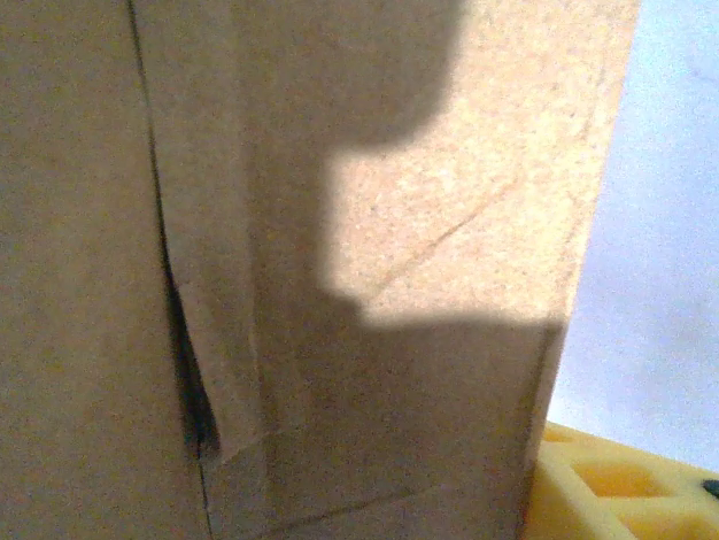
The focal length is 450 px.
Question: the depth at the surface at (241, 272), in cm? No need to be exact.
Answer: Roughly 7 cm

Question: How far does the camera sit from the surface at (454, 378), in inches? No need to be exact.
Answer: Roughly 3 in

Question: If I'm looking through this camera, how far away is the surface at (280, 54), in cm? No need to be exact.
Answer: Roughly 7 cm

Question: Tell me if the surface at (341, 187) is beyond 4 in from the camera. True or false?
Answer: False

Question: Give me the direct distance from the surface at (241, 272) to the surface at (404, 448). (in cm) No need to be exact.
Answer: Roughly 4 cm

